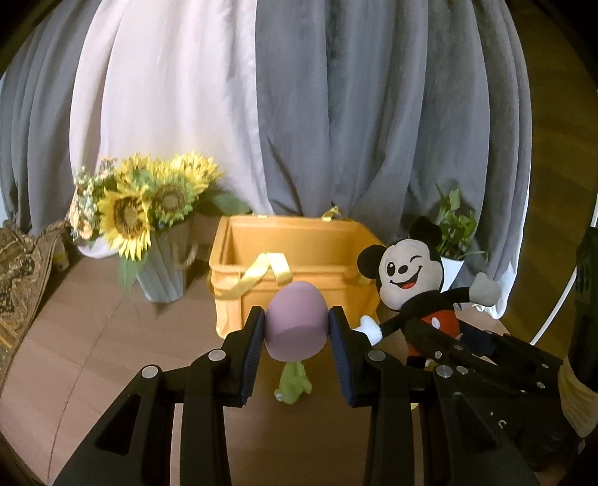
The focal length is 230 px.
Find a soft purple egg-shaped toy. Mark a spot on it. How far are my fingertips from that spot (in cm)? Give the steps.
Where the fingertips would meet: pixel (296, 313), depth ≈ 13.1 cm
Soft purple egg-shaped toy: pixel (295, 333), depth ≈ 10.8 cm
Forward = object depth - fingertip depth = 10.8 - 13.1 = -2.3 cm
Right of the fingertips ≈ 0.0 cm
Down from the fingertips ≈ 0.4 cm
Total distance = √(forward² + right² + down²) = √((-2.3)² + 0.0² + 0.4²) = 2.3 cm
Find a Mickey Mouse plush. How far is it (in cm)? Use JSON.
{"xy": [407, 270], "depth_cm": 16.2}
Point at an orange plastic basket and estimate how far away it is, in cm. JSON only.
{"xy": [320, 250], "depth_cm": 48.5}
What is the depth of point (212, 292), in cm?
31.8
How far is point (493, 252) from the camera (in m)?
0.392
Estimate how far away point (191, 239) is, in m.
0.374
